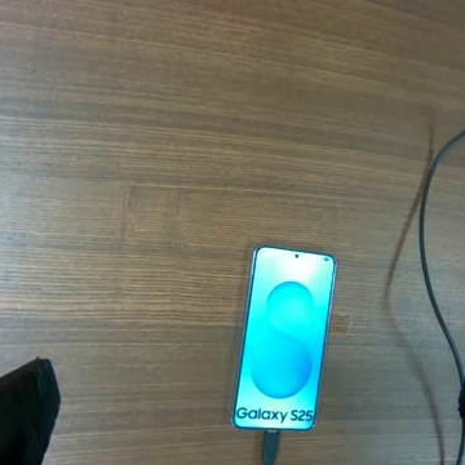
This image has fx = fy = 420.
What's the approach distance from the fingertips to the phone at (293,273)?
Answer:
22.3 cm.
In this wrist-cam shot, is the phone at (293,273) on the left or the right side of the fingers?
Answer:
Right.
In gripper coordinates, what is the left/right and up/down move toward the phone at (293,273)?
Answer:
Right: 2.4 cm, down: 10.7 cm.
